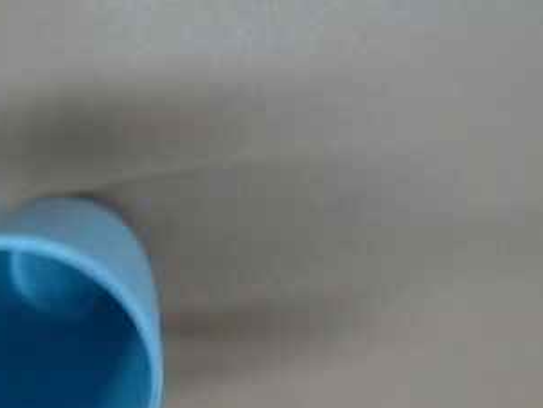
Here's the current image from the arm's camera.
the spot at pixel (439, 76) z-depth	28.4 cm
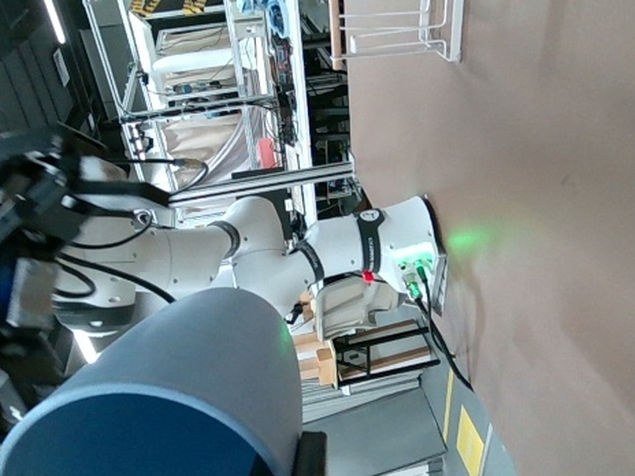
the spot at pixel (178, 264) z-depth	67.9 cm
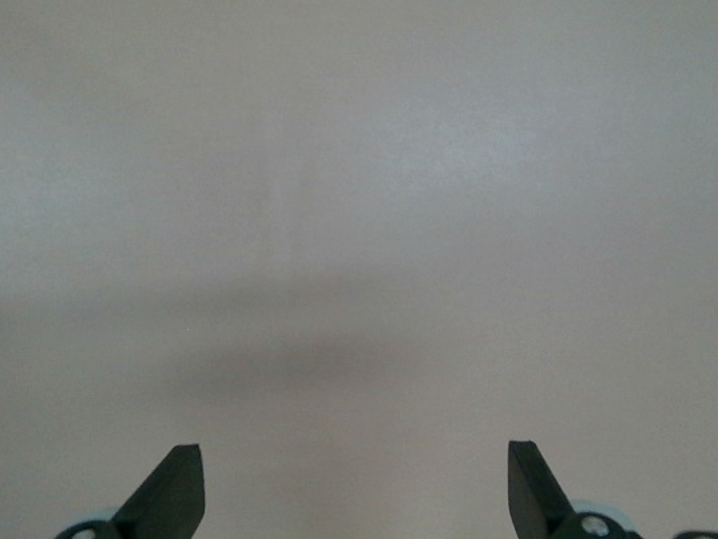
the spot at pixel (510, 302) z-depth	61.1 cm
